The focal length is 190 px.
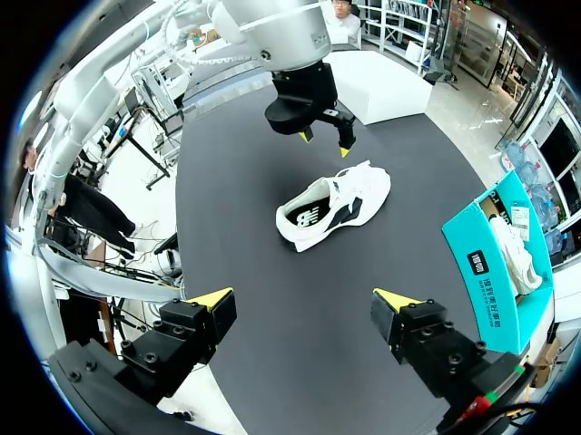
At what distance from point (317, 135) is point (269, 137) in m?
0.16

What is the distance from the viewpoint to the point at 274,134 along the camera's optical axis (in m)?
0.58

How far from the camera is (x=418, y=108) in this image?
527 mm

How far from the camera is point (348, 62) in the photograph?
512mm

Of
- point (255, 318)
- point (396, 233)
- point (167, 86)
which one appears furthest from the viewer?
point (167, 86)

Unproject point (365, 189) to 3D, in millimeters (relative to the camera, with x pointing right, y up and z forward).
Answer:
(131, 71, 389)

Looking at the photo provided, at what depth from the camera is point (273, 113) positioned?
0.762 feet

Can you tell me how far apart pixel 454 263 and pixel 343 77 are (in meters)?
0.65

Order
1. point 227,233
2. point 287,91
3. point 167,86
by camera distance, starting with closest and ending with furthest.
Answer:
1. point 287,91
2. point 227,233
3. point 167,86

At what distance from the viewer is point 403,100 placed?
0.48 meters

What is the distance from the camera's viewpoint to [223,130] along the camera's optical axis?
630 mm

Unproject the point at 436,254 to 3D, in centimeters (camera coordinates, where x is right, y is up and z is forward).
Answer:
(32.3, -7.7, 38.2)

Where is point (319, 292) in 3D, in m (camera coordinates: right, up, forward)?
(0.032, -0.149, 0.390)

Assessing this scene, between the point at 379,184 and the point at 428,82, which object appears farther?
the point at 428,82

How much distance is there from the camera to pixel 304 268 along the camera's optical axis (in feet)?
1.35

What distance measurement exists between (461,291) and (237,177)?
0.70m

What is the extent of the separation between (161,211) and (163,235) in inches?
11.02

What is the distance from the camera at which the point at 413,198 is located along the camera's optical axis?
44.0cm

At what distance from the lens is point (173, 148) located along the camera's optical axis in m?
1.52

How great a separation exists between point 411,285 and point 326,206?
270mm

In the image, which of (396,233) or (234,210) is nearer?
(396,233)

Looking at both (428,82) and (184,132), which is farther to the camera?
(184,132)

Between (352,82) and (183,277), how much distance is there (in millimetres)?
762
